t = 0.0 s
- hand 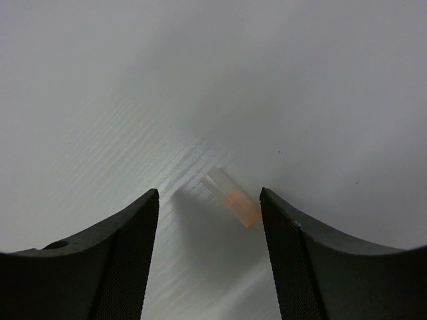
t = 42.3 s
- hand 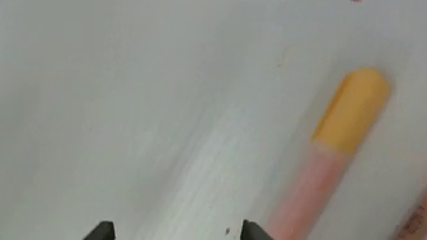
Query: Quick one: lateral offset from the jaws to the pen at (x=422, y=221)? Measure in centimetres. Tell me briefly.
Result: Looks like 12 centimetres right.
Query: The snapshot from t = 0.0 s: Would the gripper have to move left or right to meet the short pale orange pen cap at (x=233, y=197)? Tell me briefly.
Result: Confirmed: right.
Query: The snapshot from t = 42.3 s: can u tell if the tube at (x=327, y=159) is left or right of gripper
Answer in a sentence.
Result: For the tube at (x=327, y=159), it's right.
